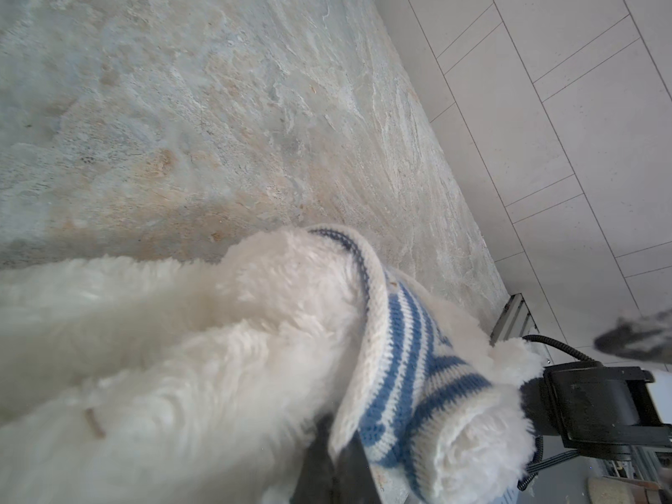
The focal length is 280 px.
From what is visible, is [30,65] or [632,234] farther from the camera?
[632,234]

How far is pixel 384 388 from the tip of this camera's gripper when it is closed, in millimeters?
22

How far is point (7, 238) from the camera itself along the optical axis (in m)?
0.14

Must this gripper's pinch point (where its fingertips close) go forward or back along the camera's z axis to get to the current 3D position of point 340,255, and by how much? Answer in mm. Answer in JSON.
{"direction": "forward", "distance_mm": 19}

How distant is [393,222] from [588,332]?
513 millimetres

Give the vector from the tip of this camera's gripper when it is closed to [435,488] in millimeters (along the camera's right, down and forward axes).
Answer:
(36, 20, 2)

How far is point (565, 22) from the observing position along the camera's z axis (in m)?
0.50

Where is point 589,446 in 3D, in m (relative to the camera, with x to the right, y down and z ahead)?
(0.263, 0.188, 0.282)

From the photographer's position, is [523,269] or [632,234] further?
[523,269]

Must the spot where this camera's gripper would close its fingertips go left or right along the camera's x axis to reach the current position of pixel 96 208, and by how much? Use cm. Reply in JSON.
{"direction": "left", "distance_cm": 14.1}

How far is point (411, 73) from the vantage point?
2.191ft

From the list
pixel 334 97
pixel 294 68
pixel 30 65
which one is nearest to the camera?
pixel 30 65

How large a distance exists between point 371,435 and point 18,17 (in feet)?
0.96

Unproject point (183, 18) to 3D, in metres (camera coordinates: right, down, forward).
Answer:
(-0.138, -0.197, 0.265)

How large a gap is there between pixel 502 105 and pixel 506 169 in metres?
0.12

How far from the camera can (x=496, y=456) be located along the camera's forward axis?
3.83 inches

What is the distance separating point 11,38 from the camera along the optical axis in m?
0.17

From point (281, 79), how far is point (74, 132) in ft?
0.70

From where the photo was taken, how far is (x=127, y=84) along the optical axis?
0.684 ft

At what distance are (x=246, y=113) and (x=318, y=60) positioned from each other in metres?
0.18

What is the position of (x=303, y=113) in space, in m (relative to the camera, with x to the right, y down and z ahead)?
(-0.038, -0.147, 0.332)

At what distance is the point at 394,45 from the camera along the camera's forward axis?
2.034ft

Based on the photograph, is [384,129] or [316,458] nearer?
[316,458]

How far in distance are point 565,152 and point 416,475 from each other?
2.098ft

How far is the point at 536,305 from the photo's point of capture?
61.5 centimetres

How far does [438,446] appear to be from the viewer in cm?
9.5

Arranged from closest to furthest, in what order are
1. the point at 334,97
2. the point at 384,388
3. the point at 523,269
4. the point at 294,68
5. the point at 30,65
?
the point at 384,388, the point at 30,65, the point at 294,68, the point at 334,97, the point at 523,269
